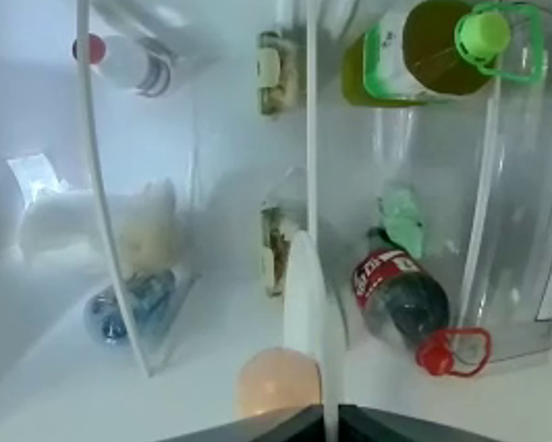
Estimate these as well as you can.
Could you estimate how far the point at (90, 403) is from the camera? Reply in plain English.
Roughly 30.0 cm.
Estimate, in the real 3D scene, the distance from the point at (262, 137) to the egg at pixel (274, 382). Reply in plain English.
roughly 47.0 cm
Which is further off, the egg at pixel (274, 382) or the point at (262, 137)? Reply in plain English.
The point at (262, 137), I'd say.
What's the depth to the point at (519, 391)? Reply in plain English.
That's 24.8 cm.
